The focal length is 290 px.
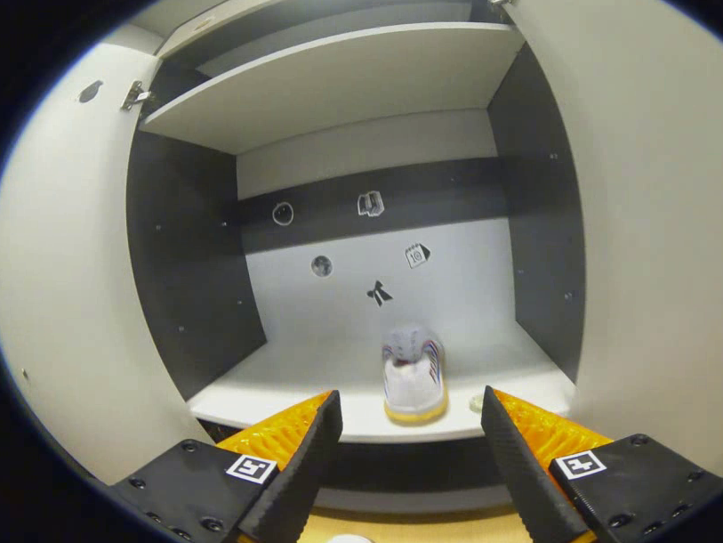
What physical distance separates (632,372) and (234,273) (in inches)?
21.79

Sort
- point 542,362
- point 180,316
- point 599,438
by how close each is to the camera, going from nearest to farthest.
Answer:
point 599,438 < point 542,362 < point 180,316

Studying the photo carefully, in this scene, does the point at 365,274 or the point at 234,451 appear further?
the point at 365,274

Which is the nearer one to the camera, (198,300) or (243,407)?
(243,407)

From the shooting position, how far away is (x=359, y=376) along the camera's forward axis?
1.146ft

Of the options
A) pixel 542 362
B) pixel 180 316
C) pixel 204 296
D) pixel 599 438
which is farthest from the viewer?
pixel 204 296

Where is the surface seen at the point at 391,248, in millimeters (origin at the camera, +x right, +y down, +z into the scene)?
(49, -42, 466)

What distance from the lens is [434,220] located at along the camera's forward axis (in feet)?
1.461

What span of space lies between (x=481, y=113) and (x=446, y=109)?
6.3 cm

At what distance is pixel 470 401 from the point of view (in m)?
0.246

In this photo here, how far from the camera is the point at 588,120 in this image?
0.395 feet

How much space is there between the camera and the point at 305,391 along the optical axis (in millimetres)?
325

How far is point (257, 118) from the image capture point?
357 millimetres

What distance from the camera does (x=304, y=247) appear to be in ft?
1.623

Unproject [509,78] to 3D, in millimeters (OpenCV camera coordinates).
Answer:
(179, -295, 256)

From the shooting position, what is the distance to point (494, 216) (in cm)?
42.4

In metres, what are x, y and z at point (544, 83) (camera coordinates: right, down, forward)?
(0.169, -0.218, 0.177)

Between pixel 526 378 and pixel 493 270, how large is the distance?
0.231m

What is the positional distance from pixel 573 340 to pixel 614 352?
4.41 inches

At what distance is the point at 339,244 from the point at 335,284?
7.8cm

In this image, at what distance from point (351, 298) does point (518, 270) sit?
28.4cm

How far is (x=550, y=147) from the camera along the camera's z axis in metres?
0.215

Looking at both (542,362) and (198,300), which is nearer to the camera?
(542,362)
